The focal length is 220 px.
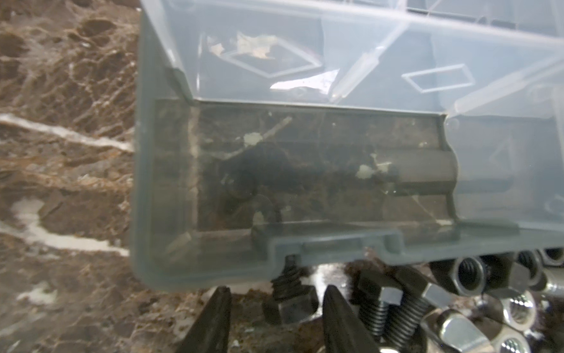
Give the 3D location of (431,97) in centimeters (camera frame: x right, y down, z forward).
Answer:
(7.3, -3.6, 10.9)

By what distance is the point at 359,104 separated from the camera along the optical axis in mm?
113

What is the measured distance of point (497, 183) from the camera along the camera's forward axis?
0.343ft

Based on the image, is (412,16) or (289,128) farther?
(289,128)

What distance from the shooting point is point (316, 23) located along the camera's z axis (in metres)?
0.061

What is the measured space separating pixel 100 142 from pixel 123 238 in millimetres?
42

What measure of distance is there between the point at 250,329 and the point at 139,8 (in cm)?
15.6

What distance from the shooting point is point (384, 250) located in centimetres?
6.6

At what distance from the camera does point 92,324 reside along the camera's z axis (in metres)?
0.086

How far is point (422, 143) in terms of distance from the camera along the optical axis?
12.8 cm

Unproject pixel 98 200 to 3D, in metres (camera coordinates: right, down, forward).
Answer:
(-0.081, 0.010, 0.092)

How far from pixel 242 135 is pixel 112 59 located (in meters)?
0.070

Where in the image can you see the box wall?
(156, 184)

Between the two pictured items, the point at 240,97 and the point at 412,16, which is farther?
the point at 240,97

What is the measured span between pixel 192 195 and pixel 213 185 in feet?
0.034

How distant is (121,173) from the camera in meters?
0.095

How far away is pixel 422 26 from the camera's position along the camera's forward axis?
0.065 meters
